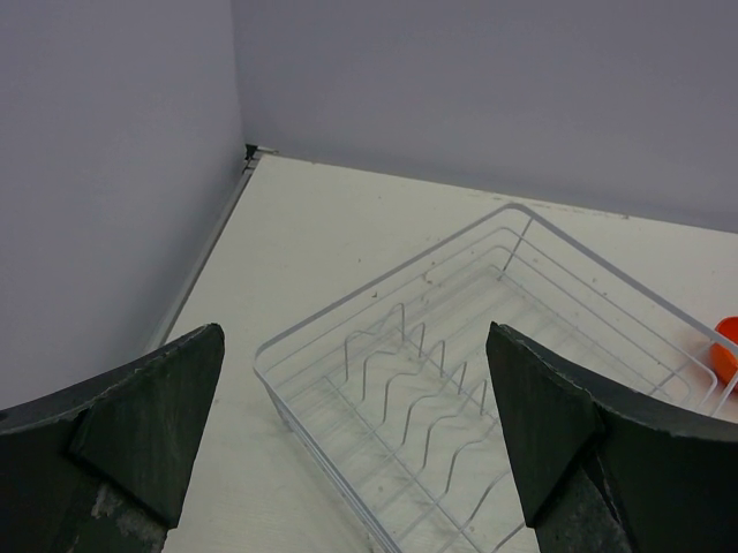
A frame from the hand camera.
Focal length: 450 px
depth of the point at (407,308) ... 59 centimeters.
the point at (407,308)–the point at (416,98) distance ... 35 centimeters.
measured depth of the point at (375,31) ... 65 centimeters.
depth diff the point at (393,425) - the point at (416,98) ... -24 centimeters.
